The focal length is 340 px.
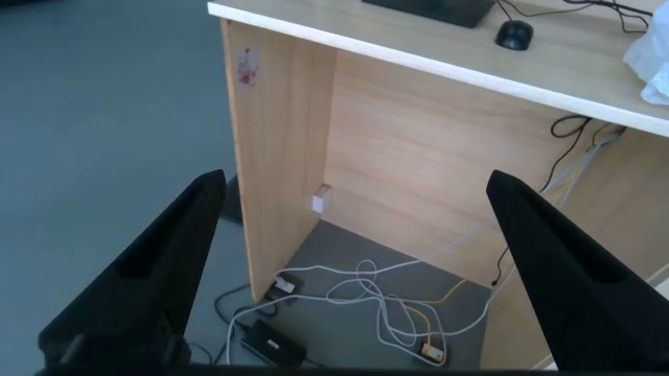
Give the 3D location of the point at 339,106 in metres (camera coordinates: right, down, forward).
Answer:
(0.012, -0.284, 1.110)

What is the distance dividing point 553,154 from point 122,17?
3.165m

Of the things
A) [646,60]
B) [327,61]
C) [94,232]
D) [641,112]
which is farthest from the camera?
[94,232]

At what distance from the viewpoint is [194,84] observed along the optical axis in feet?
6.871

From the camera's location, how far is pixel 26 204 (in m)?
1.410

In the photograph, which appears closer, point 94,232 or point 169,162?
point 94,232

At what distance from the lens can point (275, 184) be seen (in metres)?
0.975

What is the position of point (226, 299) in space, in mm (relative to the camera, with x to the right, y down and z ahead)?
(-380, 367, 1199)

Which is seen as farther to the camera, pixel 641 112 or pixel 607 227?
pixel 607 227

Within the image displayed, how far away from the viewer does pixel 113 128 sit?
70.35 inches

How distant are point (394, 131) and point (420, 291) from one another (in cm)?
61.2

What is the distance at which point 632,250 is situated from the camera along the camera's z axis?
61.4cm

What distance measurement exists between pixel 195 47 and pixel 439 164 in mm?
2076

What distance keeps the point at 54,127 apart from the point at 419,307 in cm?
198.3

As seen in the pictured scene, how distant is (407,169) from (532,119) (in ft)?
1.300

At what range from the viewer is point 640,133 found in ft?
2.364

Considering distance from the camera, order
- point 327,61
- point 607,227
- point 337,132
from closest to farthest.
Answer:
point 607,227, point 327,61, point 337,132

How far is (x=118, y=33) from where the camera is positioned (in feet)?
8.251

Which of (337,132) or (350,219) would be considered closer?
(337,132)

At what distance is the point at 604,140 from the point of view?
82.6cm

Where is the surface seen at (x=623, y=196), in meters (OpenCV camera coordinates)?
(0.581, 0.005, 0.693)

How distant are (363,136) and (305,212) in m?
0.360

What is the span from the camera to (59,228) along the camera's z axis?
133.9 centimetres
